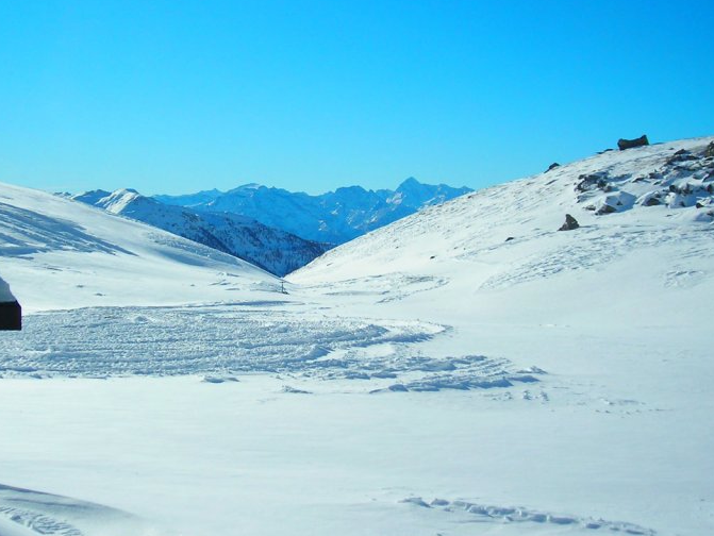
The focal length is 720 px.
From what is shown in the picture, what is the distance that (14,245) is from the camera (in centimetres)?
3297

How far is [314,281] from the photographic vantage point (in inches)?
1788

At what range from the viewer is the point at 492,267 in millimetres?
31646

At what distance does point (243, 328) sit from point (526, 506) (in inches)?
513

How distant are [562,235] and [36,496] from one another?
30.5 m

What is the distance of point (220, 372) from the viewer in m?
13.6

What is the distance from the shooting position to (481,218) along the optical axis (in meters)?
50.9

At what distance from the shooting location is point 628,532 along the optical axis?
20.2 ft

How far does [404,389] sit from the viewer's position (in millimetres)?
12342

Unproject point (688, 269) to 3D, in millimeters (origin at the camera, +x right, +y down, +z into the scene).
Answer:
(11148, 26, 24686)

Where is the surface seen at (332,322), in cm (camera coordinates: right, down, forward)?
(-70, 152, 2038)

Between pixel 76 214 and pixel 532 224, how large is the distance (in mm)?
29723

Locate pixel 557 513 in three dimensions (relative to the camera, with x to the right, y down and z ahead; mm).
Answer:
(1764, 2159, 6595)

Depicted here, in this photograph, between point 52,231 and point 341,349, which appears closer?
point 341,349

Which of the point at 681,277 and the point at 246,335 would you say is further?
the point at 681,277

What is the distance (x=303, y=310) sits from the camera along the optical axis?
2438 cm

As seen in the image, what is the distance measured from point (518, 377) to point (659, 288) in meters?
12.5

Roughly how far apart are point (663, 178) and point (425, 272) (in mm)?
18727

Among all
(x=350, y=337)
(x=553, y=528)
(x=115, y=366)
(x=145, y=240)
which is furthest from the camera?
(x=145, y=240)

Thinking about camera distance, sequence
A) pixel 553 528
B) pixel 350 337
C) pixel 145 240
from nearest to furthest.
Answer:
pixel 553 528, pixel 350 337, pixel 145 240

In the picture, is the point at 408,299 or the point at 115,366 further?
the point at 408,299

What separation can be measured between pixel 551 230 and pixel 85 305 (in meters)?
25.1

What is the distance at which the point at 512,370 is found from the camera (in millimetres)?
13832
